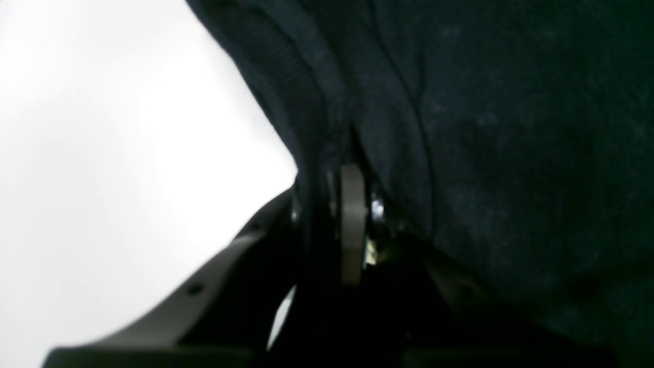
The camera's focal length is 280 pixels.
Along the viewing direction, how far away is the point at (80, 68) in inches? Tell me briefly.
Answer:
Maybe 6.0 inches.
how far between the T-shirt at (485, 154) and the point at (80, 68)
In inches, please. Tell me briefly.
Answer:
My estimate is 8.8 inches.
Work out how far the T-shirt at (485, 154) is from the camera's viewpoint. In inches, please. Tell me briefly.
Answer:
That's 5.4 inches.
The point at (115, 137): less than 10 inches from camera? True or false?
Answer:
True.
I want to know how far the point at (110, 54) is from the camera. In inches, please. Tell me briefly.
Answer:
Somewhere near 5.9 inches.
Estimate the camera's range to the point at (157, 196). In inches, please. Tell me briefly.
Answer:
6.4 inches or so.
